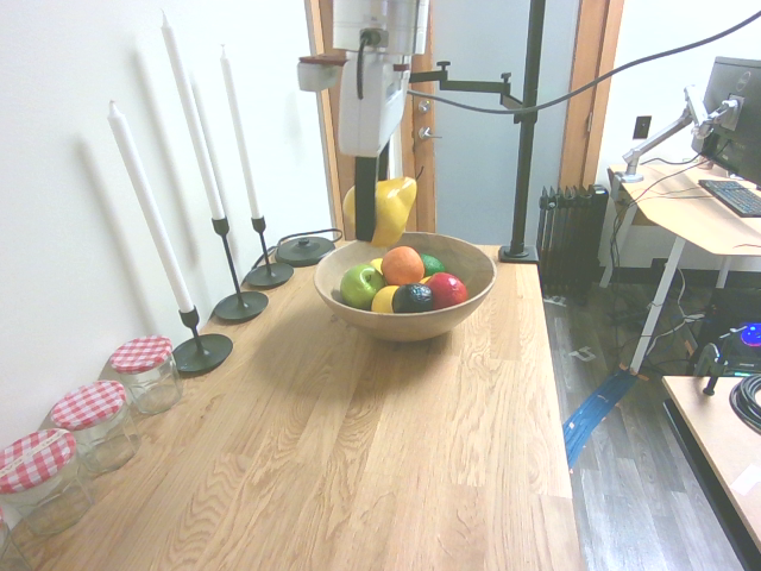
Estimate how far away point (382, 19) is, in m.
0.413
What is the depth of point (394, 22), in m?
0.415
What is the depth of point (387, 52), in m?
0.426
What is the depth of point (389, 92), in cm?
45.6
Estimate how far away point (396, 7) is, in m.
0.410
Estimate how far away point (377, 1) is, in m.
0.407
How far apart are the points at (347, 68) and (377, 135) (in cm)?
5.8
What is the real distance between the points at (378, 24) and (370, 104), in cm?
8.0
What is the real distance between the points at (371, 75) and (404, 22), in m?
0.072
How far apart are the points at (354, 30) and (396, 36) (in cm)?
3.8
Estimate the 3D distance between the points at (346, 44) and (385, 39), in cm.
3.9
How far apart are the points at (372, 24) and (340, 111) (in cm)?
8.7
